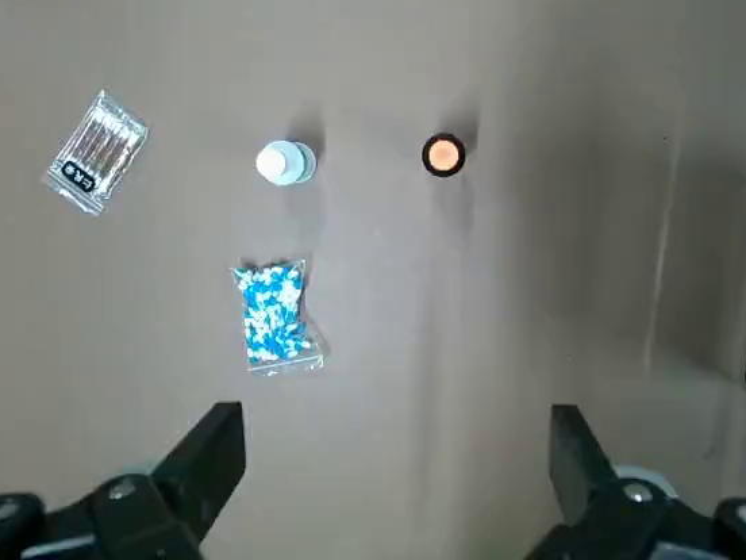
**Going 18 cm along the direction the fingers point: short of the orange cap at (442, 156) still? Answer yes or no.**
yes

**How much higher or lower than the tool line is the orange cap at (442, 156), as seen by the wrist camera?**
up: 8.9 cm

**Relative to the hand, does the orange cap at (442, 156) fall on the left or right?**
right

